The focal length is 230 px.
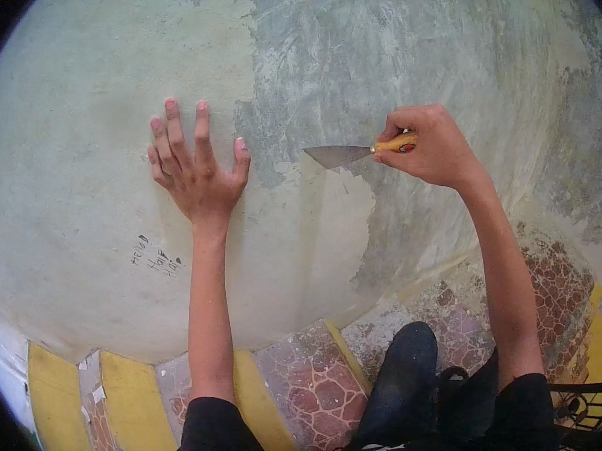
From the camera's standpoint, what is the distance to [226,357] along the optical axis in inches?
11.54

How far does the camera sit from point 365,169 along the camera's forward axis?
398 mm

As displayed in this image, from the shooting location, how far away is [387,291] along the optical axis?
869 millimetres

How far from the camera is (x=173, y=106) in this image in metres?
0.202

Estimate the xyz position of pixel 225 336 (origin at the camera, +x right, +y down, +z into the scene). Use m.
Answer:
(-0.113, 0.162, 0.299)

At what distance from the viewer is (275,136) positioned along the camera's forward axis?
0.292 meters

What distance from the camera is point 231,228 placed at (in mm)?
359

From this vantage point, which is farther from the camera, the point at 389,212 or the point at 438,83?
the point at 389,212

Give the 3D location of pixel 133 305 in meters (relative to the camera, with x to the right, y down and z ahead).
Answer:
(-0.358, 0.171, 0.375)

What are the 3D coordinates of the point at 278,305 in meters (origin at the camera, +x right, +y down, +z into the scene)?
(-0.061, 0.209, 0.582)

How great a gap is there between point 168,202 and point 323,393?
0.689 meters

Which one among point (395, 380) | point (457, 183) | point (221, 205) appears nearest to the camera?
point (457, 183)

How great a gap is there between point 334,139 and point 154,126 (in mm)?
250

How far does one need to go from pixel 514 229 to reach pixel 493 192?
167.2 centimetres

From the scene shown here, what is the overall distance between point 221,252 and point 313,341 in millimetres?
561

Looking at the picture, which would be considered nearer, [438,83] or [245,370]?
[438,83]

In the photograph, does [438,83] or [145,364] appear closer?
[438,83]

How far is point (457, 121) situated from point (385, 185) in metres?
0.246

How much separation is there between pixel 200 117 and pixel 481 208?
320mm

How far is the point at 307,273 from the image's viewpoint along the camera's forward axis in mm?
538

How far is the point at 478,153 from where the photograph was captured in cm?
51.2

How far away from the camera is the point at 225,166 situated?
291mm

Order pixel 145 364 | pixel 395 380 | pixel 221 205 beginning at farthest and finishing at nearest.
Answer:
pixel 145 364
pixel 395 380
pixel 221 205
